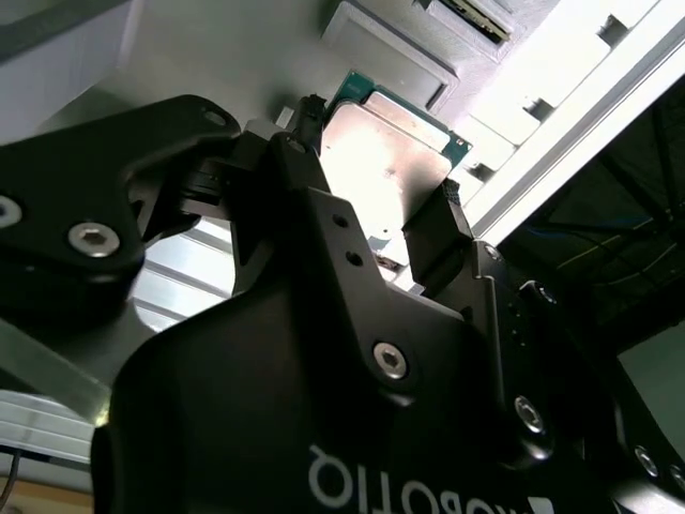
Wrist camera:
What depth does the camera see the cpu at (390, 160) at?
14.5 cm from the camera.

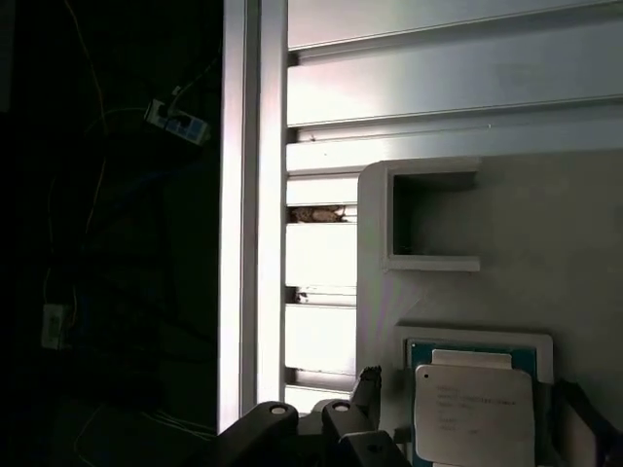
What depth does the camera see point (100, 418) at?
119.4 cm from the camera.

